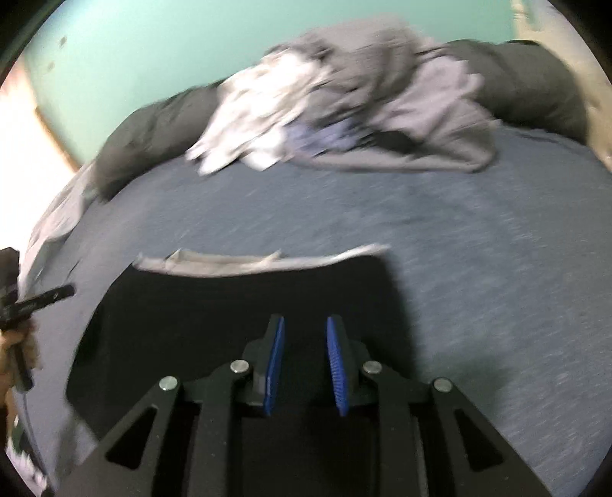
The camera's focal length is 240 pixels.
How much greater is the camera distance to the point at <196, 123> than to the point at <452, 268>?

32.4 cm

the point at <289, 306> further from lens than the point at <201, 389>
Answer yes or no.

yes

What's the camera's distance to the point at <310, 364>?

17.2 cm

